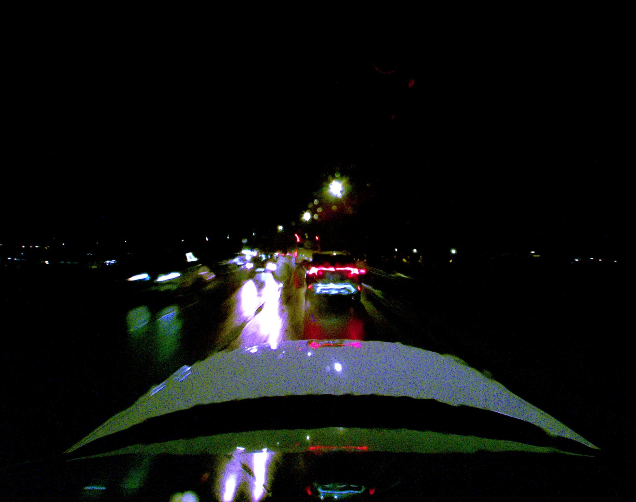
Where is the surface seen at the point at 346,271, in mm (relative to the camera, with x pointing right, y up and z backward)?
(645, -601, -6452)

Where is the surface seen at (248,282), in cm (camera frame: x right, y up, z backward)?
(-360, -160, -1155)

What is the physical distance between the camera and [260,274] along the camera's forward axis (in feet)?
49.6

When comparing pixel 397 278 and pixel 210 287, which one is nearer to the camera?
pixel 397 278

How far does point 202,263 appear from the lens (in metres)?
9.95

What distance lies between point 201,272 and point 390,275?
24.7 feet

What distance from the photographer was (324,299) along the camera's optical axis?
20.6 ft

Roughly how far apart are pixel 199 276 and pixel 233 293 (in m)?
2.08

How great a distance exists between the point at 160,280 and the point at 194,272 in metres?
1.21

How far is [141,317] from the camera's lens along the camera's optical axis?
791 cm

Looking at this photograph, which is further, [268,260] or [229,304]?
[268,260]

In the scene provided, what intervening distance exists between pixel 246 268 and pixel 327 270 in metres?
10.2

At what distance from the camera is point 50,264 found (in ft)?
32.1

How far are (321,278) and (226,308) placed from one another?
2.63m

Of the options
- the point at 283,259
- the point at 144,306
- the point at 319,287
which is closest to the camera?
the point at 319,287

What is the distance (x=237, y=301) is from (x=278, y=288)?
260 cm

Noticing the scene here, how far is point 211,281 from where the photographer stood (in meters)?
10.7

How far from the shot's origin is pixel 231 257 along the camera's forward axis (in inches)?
1457

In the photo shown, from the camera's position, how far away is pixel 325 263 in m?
6.44

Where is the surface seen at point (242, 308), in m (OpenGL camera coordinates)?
(-2.15, -1.56, -6.41)

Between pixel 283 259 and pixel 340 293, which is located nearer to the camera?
pixel 340 293

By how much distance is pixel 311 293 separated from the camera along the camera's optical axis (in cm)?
634

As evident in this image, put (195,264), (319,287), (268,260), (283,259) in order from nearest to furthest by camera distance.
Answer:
(319,287) < (195,264) < (268,260) < (283,259)
